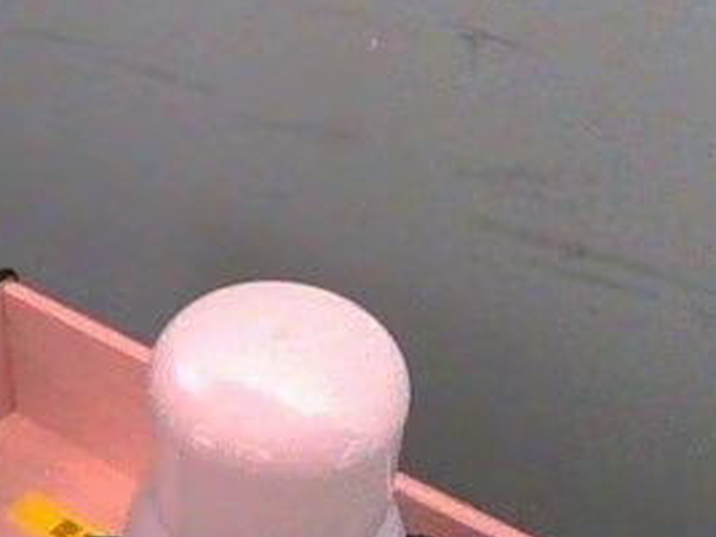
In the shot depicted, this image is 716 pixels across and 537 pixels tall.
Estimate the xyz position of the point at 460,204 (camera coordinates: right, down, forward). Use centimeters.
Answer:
(3.2, -2.1, 34.6)

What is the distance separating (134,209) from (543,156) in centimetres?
17.7

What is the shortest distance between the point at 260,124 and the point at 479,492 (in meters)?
0.158

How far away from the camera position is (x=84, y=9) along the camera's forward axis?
0.387 m

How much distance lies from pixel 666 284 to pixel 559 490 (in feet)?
0.309

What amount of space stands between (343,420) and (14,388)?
25.6cm

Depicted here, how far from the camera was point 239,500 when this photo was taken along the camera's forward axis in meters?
0.129

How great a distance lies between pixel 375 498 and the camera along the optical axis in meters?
0.137

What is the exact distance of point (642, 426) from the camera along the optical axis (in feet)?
1.152

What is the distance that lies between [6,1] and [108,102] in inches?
2.37

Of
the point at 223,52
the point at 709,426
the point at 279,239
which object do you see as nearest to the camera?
the point at 709,426

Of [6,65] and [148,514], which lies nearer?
[148,514]

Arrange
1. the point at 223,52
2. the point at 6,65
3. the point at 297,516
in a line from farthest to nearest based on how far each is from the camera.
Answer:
the point at 6,65
the point at 223,52
the point at 297,516

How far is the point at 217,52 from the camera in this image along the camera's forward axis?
1.199ft

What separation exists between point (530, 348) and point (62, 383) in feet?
0.507

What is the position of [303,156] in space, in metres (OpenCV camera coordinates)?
(-0.020, -0.039, 0.368)

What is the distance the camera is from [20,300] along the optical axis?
0.330 metres

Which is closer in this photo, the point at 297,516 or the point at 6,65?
the point at 297,516

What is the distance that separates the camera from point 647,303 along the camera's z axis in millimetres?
330

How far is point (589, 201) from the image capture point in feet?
1.062

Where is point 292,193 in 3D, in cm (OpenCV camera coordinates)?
(-2.4, -2.7, 37.9)

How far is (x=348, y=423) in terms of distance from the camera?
12.8 cm
